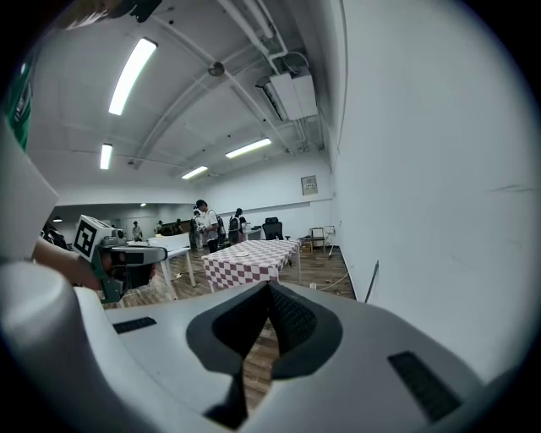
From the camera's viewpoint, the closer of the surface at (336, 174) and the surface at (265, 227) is the surface at (336, 174).
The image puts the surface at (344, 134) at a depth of 4 ft.
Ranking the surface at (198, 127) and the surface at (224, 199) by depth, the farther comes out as the surface at (224, 199).
